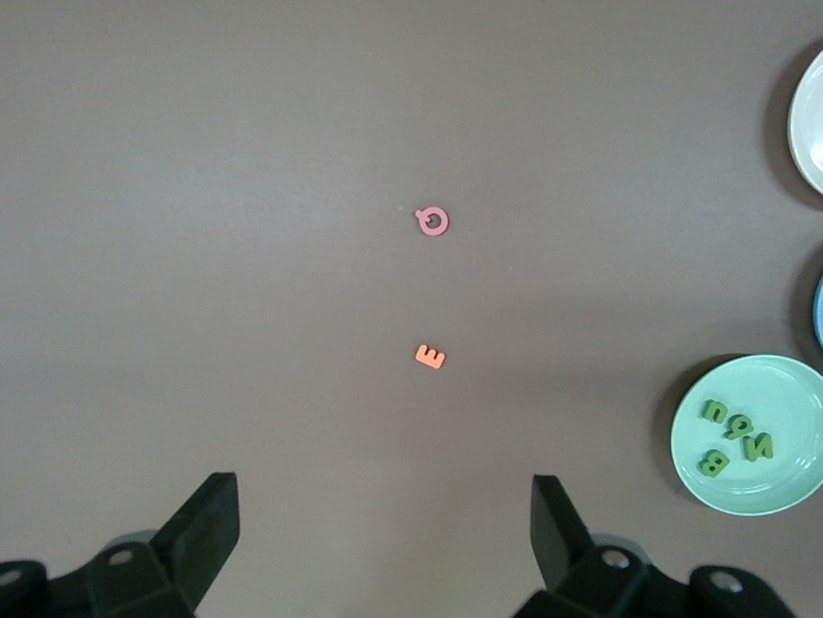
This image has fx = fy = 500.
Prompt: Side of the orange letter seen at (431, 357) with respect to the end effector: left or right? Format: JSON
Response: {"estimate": "right"}

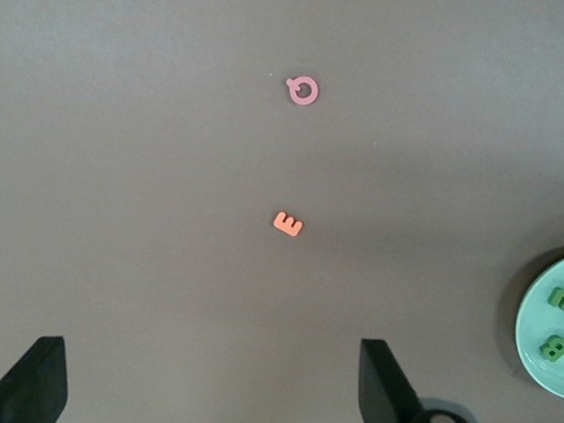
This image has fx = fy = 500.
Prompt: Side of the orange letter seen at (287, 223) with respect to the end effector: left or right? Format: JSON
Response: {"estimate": "right"}

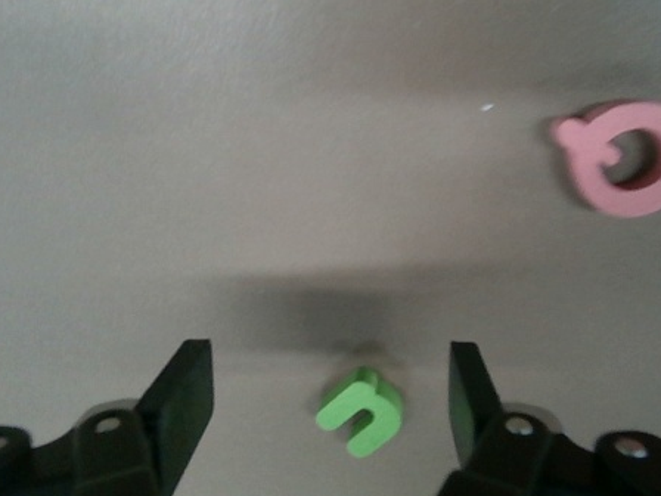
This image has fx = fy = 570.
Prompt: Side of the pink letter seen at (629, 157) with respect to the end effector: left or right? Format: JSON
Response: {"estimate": "right"}

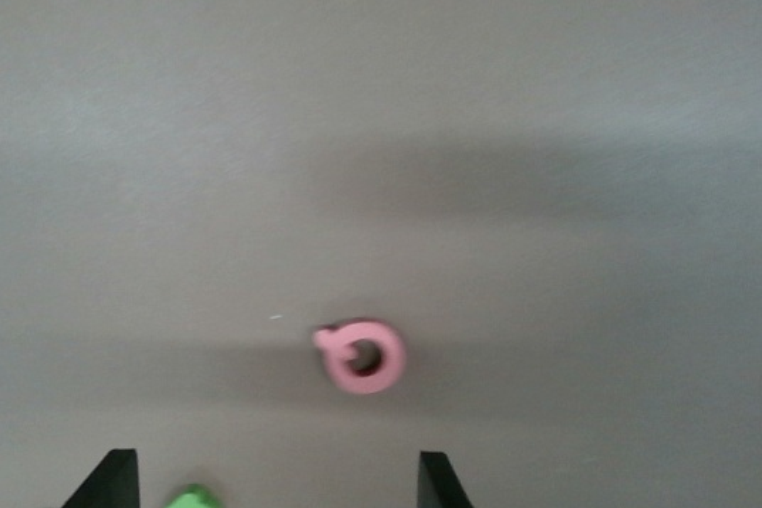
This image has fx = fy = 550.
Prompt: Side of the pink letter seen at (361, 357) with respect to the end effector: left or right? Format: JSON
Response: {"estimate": "right"}

